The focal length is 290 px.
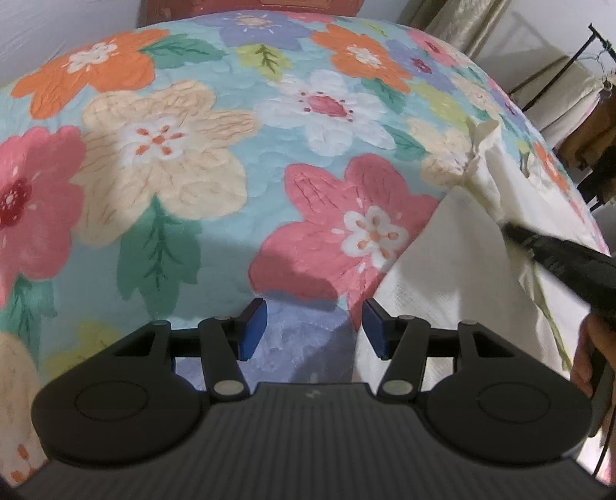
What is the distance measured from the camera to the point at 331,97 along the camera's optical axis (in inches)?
10.90

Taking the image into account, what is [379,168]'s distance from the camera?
0.248 metres

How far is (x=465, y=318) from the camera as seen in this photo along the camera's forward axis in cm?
20.1

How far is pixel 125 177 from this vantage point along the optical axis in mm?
170

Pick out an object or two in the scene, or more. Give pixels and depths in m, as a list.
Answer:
- floral quilt (193, 173): 0.189 m

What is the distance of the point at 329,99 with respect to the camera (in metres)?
0.275

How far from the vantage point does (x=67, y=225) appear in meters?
0.141

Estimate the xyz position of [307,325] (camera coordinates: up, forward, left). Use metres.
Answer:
(-0.052, 0.171, 0.003)

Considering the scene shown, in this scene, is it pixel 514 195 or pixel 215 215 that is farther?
pixel 514 195

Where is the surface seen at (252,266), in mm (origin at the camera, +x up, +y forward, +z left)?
(-16, 176, 37)

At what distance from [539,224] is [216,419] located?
457 millimetres

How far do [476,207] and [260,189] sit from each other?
220 millimetres

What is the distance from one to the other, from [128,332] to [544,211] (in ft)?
1.848

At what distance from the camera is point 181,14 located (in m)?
0.309

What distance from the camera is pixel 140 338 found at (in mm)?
81

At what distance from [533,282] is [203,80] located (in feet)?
1.272

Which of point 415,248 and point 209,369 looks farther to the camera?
point 415,248

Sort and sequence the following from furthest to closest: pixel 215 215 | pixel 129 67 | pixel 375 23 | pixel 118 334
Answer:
pixel 375 23 → pixel 129 67 → pixel 215 215 → pixel 118 334
